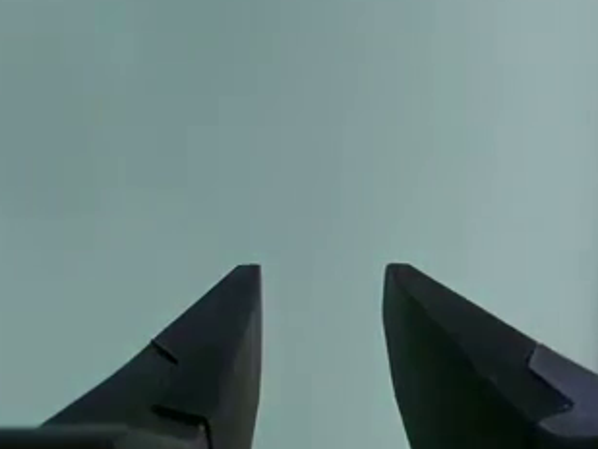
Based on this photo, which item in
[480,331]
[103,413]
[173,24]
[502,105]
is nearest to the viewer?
[103,413]

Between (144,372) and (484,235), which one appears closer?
(144,372)

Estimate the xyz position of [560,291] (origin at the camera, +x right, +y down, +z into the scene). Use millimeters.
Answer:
(137, 35, 338)

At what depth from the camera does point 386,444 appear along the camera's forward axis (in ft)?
1.07

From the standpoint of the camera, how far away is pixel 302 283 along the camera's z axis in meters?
0.28

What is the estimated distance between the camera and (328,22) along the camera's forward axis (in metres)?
0.25

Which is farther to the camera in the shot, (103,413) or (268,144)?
(268,144)

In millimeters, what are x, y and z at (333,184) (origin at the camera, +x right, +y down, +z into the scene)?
(15, -17, 273)

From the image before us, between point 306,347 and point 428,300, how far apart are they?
0.677ft

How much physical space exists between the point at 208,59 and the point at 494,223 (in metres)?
0.16

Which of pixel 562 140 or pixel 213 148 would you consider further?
pixel 562 140

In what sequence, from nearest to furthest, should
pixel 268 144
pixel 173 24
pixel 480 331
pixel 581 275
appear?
pixel 480 331, pixel 173 24, pixel 268 144, pixel 581 275

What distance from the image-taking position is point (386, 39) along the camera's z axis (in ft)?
0.86

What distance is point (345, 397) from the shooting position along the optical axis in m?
0.31

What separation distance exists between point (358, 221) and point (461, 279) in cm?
6.7

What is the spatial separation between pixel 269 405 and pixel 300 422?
20 millimetres

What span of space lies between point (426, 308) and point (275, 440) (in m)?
0.23

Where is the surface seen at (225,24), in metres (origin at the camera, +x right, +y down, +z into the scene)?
(-0.028, -0.076, 0.236)

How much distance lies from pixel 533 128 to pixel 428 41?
0.07 metres

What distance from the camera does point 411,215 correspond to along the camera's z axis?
0.957 ft

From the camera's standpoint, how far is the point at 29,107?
0.22m

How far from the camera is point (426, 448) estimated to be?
8.9cm

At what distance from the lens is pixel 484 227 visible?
308 mm
